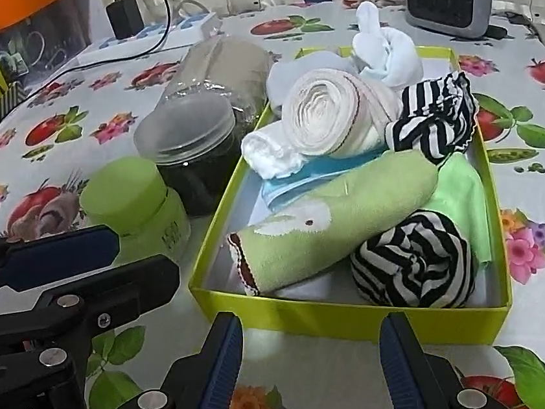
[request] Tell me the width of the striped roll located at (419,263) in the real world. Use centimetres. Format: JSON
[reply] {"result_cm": 5.9}
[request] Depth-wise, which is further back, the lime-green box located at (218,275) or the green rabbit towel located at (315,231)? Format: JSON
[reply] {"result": "lime-green box"}
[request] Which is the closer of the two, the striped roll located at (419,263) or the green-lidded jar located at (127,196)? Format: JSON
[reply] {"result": "striped roll"}
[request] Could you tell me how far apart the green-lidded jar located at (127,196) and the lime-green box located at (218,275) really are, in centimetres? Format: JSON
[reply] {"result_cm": 6.6}
